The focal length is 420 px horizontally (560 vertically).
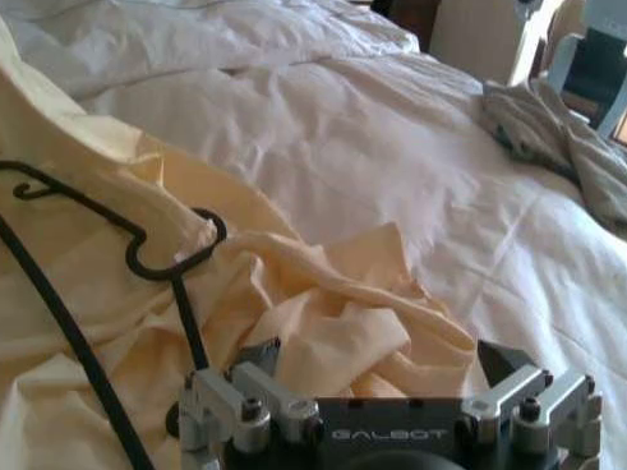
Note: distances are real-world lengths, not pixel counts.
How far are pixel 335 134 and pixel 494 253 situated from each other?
32.5cm

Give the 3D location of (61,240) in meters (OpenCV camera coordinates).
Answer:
(-0.248, 0.004, 0.435)

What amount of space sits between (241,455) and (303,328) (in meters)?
0.23

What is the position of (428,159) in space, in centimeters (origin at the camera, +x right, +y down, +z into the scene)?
(21.2, -10.5, 74.5)

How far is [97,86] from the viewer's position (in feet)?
2.32

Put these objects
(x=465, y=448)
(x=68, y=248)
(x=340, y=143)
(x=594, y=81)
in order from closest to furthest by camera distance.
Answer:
(x=465, y=448), (x=68, y=248), (x=340, y=143), (x=594, y=81)

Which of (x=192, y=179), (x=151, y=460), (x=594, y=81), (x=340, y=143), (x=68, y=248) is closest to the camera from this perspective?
(x=151, y=460)

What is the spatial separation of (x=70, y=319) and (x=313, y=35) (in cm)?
88.6

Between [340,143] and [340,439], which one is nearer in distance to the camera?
[340,439]

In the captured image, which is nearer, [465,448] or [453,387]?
[465,448]

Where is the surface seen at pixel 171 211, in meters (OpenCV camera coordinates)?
(-0.151, -0.020, 0.462)

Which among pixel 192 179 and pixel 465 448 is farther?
pixel 192 179

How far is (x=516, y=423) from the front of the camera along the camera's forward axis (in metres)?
0.12

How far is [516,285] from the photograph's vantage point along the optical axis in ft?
1.63

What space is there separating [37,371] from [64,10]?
632 mm

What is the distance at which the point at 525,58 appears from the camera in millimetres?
2965

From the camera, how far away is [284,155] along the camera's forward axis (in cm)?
66.0

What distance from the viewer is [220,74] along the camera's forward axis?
832 mm

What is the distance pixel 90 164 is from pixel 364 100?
59.9 centimetres

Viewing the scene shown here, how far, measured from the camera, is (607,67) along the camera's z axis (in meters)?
1.29

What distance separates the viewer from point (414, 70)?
49.31 inches

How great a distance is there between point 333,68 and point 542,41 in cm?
246.9

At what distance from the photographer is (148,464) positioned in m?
0.29
